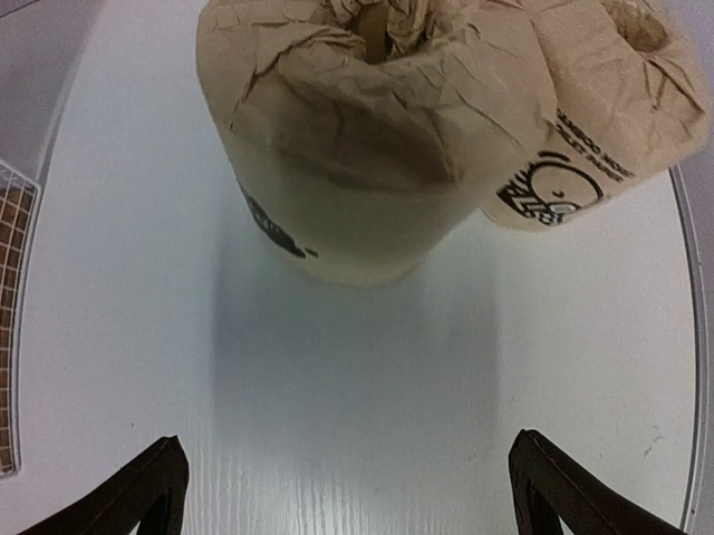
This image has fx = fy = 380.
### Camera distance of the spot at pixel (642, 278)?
20.1 cm

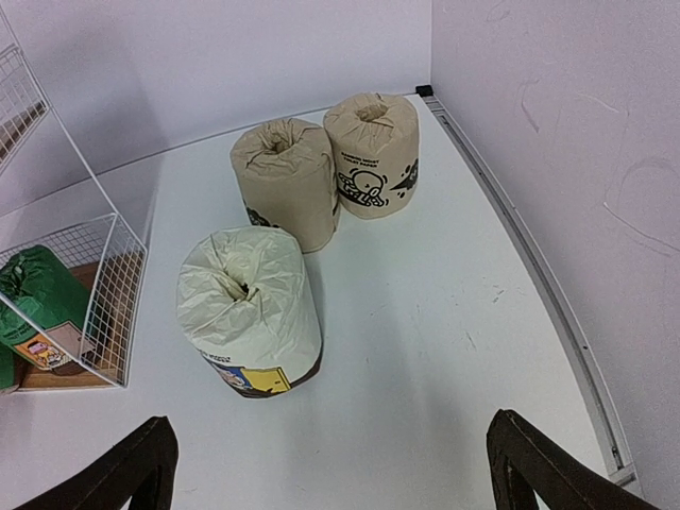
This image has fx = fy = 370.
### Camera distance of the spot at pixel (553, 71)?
28.7 cm

